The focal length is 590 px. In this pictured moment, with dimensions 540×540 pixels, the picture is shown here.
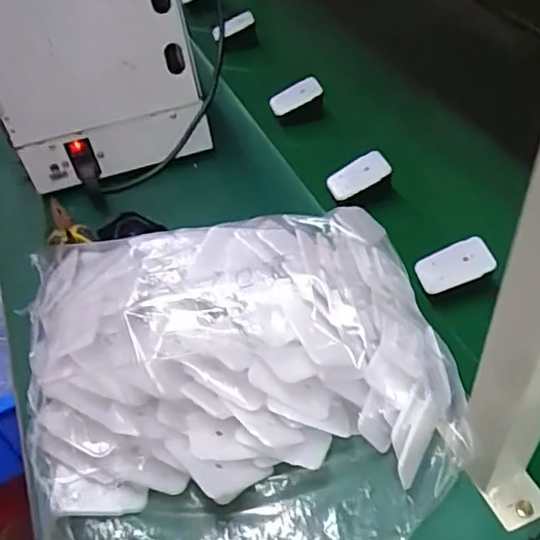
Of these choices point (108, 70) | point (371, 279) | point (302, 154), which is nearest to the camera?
point (371, 279)

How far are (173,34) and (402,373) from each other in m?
0.443

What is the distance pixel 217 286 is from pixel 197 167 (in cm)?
32.5

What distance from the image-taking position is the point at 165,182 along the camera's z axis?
0.722m

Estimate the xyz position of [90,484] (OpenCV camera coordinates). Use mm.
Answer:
(-133, 161, 441)

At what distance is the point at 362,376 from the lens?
0.437 m

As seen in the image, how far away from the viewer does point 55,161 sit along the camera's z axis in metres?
0.704

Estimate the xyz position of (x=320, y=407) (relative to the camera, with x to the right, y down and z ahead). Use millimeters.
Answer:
(39, 106, 445)

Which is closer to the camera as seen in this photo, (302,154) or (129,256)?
(129,256)

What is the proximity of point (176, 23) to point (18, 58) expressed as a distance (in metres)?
0.166

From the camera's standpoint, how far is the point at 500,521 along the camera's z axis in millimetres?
394

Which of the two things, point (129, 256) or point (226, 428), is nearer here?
point (226, 428)

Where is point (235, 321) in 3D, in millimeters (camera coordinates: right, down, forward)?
(-25, 39, 437)

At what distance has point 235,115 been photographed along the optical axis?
29.64 inches

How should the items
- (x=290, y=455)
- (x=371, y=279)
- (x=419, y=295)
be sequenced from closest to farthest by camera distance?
(x=290, y=455) → (x=371, y=279) → (x=419, y=295)

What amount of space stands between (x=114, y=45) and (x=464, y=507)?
1.817ft

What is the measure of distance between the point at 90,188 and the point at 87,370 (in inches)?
12.23

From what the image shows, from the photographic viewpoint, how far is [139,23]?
2.069 ft

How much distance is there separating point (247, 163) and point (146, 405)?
0.386m

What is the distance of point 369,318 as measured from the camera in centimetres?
46.8

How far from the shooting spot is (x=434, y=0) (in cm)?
140.5

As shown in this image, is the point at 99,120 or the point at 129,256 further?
the point at 99,120

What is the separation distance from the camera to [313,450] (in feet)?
1.388
